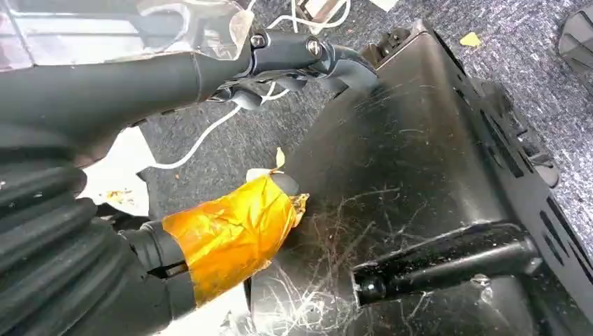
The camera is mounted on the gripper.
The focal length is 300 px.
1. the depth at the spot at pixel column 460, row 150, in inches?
2.8 inches from the camera.
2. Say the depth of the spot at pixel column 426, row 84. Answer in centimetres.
The camera is 9.6 centimetres from the spot at pixel column 426, row 84.
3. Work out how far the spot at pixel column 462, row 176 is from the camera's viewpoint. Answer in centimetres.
Around 6.7 centimetres.
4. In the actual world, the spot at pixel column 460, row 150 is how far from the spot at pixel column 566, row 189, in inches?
My estimate is 23.7 inches.
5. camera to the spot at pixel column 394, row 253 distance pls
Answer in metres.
Estimated at 0.069 metres.
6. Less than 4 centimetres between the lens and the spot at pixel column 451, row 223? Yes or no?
no
